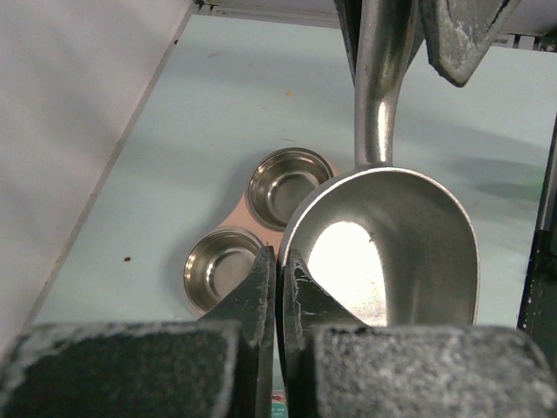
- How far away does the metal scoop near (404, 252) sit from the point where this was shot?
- 166 millimetres, roughly.
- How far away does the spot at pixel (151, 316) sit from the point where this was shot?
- 595 millimetres, roughly.
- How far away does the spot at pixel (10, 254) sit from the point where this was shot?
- 601 millimetres, roughly.
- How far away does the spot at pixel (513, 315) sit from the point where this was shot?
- 470 millimetres, roughly.
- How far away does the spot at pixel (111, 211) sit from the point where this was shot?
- 684 millimetres, roughly.
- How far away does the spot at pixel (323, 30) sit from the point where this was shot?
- 706 millimetres, roughly.
